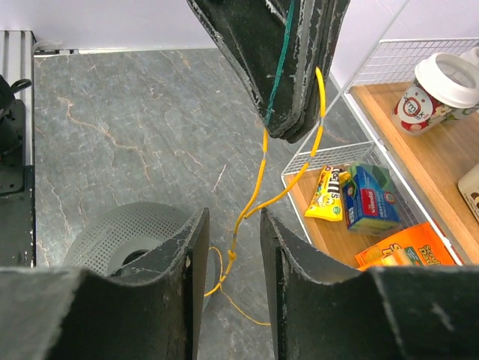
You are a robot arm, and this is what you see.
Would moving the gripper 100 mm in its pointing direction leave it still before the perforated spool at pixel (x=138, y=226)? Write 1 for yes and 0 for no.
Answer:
1
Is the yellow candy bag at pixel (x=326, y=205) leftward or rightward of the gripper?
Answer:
Should be right.
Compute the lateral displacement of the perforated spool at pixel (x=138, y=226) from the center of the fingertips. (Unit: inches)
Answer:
I'd say 5.5 in left.
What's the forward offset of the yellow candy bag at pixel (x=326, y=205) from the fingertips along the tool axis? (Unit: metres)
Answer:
0.223 m or so.
